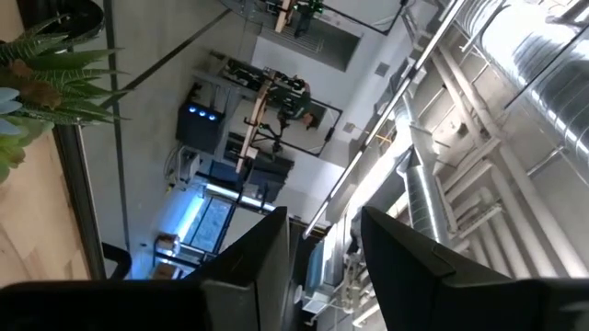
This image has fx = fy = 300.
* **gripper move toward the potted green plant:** 0.201 m left, 0.033 m up and 0.136 m forward.
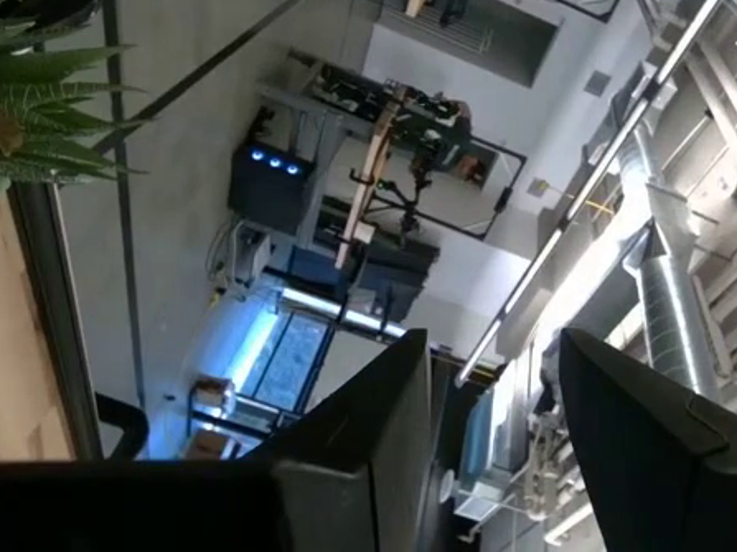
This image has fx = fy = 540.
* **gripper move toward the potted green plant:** 0.199 m left, 0.034 m up and 0.134 m forward.
